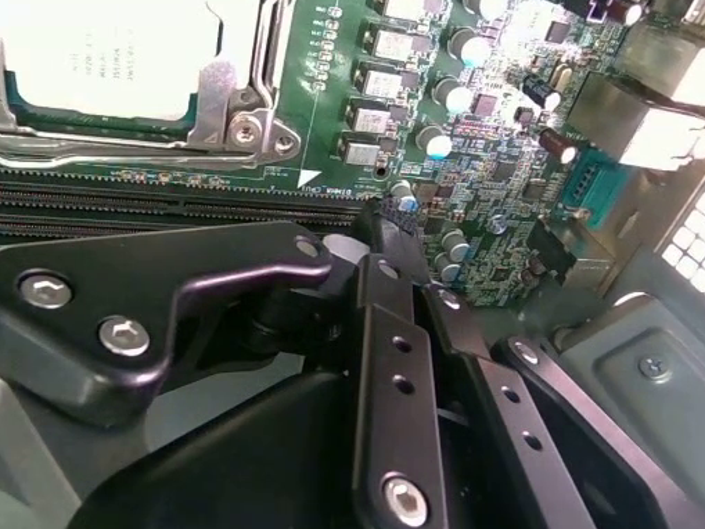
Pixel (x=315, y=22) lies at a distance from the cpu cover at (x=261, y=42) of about 1.5 cm.
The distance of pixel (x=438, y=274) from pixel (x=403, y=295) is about 8.7 cm.
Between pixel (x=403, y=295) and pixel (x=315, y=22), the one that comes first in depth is pixel (x=403, y=295).
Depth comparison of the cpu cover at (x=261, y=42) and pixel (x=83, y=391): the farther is the cpu cover at (x=261, y=42).
